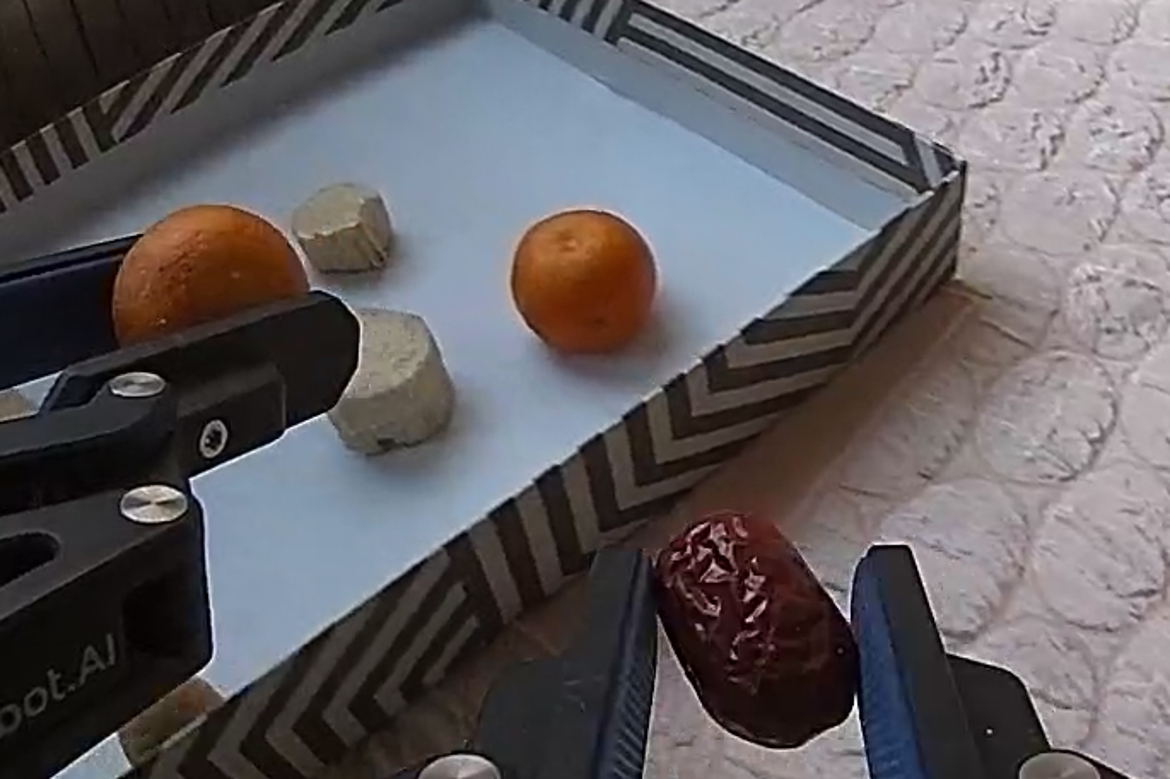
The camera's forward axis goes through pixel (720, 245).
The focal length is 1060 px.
1. What is the position of the wrinkled dark-red date in centimetres, measured from the camera along the axes x right, y down, z forward?
(0.4, 3.6, 10.7)
